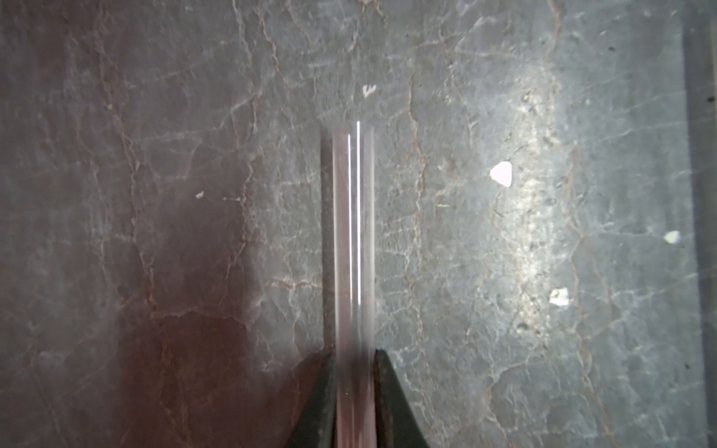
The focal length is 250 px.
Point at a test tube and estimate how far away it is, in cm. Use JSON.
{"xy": [354, 274], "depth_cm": 10.1}
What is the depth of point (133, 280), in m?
0.109
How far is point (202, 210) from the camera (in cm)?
10.6
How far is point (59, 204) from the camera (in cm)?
11.1
